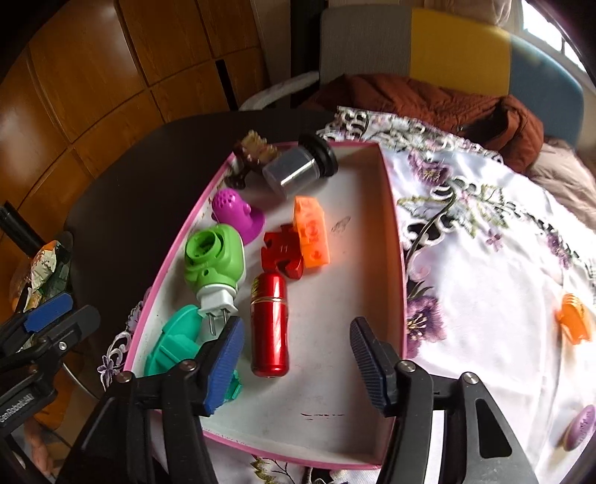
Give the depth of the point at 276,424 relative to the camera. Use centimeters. Approximately 12.2 cm.
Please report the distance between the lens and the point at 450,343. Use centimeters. Approximately 13.3 cm.
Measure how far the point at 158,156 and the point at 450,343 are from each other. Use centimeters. Approximately 60.2 cm.
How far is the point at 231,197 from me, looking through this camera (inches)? Approximately 7.5 in.
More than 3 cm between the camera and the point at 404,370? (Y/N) Y.
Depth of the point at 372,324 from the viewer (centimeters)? Approximately 15.0 cm.
